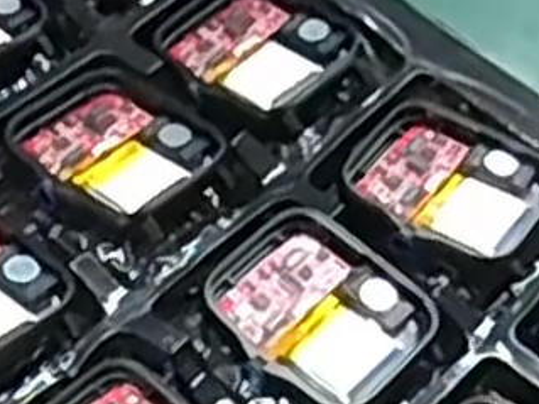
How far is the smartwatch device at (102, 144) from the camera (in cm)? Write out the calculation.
Edges: (54, 84), (190, 197)
Actual size ≈ 3.9 cm
Apparent size = √((190 - 54)² + (197 - 84)²) = 177 px
Focal length ≈ 1210 px
Distance = focal length · actual size / apparent size = 1210 · 3.9 / 177 = 26.7 cm
